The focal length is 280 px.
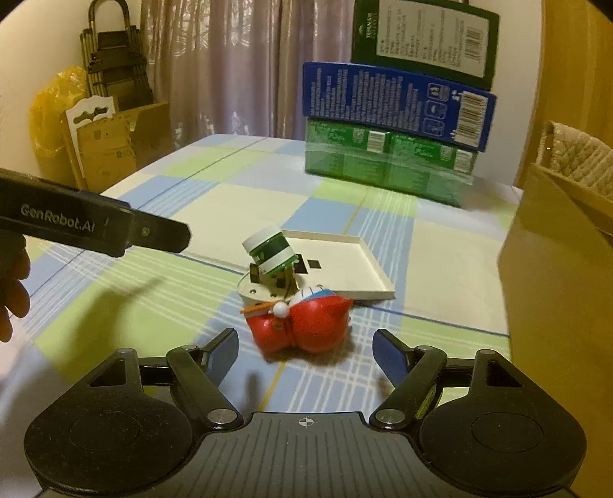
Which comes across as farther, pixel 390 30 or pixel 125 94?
pixel 125 94

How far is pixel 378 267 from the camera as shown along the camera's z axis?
26.6 centimetres

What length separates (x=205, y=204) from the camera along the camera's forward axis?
37.0 centimetres

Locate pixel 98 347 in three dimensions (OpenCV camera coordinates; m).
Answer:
(-0.170, 0.067, 0.183)

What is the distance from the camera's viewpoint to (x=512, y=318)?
20.9 cm

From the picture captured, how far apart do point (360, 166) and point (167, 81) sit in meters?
1.69

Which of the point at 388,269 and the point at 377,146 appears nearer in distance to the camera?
the point at 388,269

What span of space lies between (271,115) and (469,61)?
126.9 cm

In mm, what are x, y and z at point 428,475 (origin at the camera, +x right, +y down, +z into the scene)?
(22, 38, 38)

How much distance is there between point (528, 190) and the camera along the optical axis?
0.22m

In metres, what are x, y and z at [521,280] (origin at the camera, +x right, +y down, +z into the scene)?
(0.196, 0.014, 0.207)

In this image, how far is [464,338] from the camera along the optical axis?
209 mm

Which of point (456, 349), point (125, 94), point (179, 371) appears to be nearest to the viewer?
point (179, 371)

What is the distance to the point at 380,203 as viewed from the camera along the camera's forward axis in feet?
1.28

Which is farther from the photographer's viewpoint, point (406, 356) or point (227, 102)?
point (227, 102)

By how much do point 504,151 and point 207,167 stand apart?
2.348 feet

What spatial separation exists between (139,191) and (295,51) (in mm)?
1158

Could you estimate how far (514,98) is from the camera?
48.7cm

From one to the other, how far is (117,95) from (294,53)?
3.585 ft

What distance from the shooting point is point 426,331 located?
0.22m

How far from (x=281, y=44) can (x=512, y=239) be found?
54.27 inches

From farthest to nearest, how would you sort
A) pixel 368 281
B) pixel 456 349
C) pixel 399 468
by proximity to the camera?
pixel 368 281, pixel 456 349, pixel 399 468

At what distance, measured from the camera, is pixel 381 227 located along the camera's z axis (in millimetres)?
337
